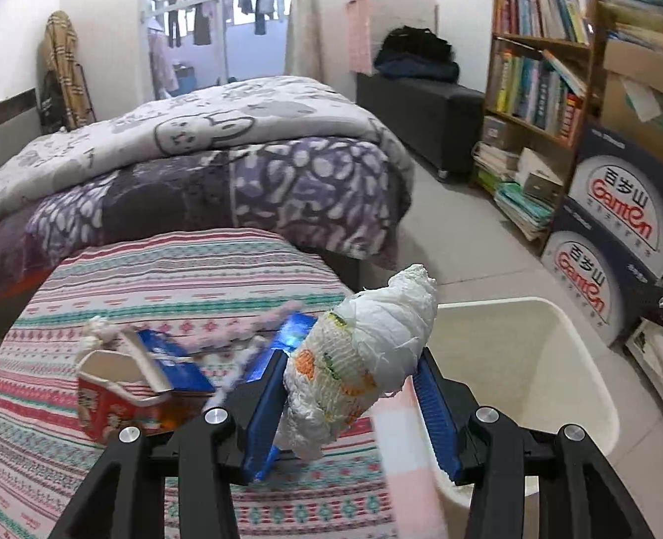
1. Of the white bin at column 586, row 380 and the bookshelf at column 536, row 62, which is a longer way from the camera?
bookshelf
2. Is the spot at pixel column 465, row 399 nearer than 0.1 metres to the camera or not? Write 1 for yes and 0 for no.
1
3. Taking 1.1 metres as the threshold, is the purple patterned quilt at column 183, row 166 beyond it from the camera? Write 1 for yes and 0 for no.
0
